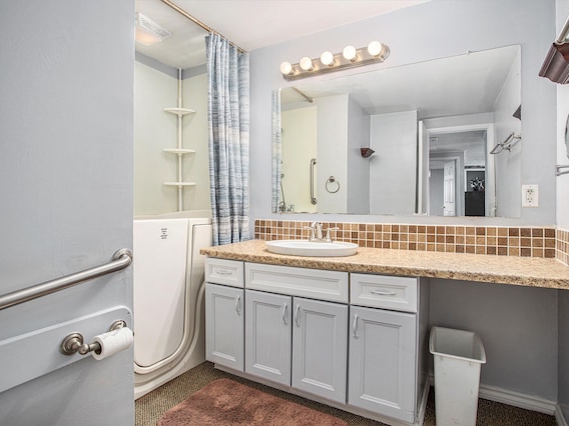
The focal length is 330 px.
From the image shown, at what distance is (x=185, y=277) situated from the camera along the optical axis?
221 centimetres

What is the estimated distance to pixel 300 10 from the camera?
2152 mm

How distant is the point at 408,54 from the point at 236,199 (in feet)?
4.99

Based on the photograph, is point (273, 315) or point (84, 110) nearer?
point (84, 110)

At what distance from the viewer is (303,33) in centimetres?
243

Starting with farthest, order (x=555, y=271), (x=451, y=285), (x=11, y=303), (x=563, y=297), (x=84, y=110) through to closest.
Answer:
(x=451, y=285)
(x=563, y=297)
(x=555, y=271)
(x=84, y=110)
(x=11, y=303)

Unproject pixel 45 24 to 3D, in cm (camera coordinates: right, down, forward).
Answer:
(-56, -44, 79)

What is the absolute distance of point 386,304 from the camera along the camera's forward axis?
1572 mm

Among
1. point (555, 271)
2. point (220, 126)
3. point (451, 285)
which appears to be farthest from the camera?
point (220, 126)

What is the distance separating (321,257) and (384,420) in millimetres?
880

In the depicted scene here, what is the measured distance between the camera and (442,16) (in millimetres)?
1976

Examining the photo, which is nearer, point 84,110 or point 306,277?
point 84,110

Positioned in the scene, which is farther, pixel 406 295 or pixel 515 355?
pixel 515 355

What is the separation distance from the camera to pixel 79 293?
0.85 m

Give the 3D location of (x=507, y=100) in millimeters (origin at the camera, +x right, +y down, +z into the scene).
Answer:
(1258, -636, 1830)

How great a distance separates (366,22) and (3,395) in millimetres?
2520

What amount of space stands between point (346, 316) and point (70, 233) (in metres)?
1.27

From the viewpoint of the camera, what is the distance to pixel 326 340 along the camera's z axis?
1.72 meters

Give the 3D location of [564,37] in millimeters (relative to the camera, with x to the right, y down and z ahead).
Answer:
(944, -593, 1089)

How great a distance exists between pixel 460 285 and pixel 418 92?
122 centimetres

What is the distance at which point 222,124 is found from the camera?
7.90 ft

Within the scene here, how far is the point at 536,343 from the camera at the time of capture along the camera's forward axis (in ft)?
5.81

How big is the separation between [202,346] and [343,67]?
2214mm
